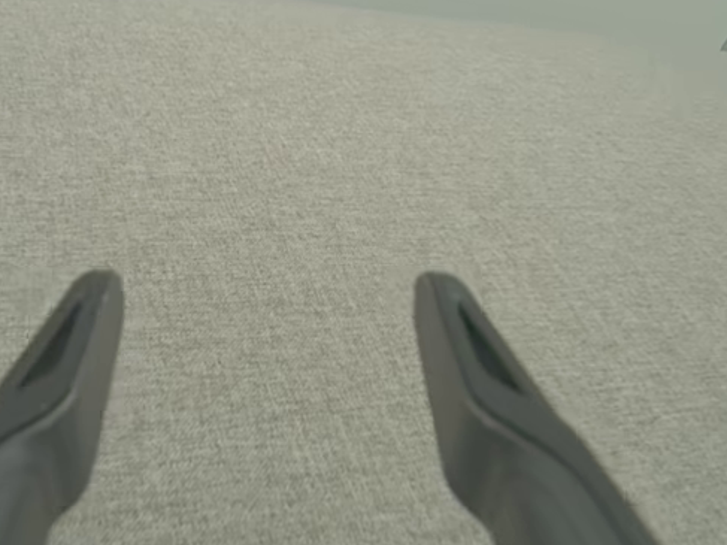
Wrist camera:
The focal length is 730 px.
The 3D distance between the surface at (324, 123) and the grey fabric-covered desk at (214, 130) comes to 2 inches.
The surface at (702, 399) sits 8 inches from the camera.
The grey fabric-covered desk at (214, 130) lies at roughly 9 inches from the camera.
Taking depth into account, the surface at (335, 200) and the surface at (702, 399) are 5 inches apart.
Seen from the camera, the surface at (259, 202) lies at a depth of 8 inches.
